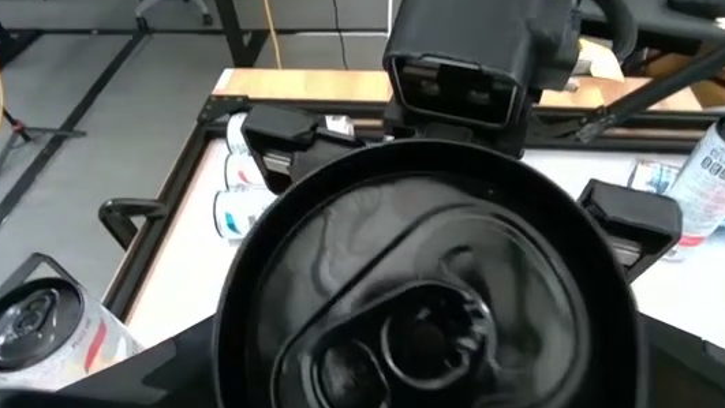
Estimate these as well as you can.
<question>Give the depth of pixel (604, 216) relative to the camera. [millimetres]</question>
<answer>It's 165 mm away.</answer>
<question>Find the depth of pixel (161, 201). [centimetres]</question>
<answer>Maybe 54.4 cm.</answer>
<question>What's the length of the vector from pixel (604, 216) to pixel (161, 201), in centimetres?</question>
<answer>Straight line: 50.7 cm.</answer>
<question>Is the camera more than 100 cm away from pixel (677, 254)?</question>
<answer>no</answer>
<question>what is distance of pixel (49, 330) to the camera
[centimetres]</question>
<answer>Roughly 23.0 cm.</answer>
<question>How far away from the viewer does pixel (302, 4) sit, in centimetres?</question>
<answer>Pixel (302, 4) sits about 271.4 cm away.</answer>
